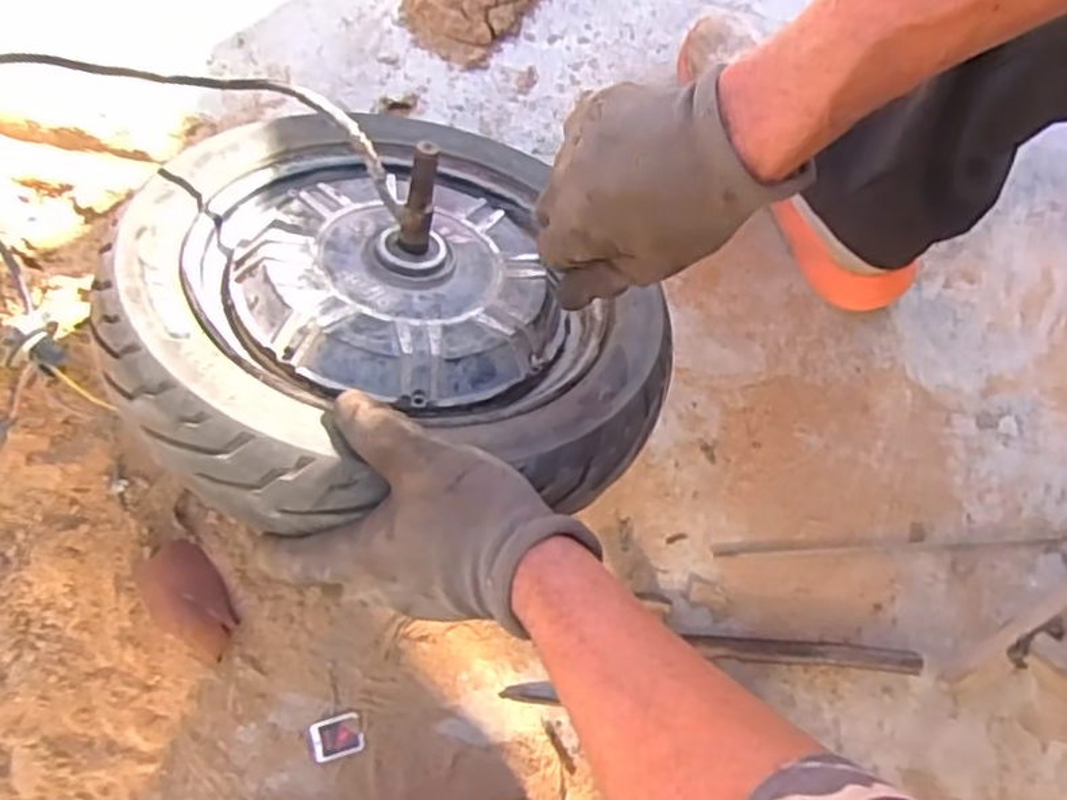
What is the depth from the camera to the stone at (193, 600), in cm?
62.0
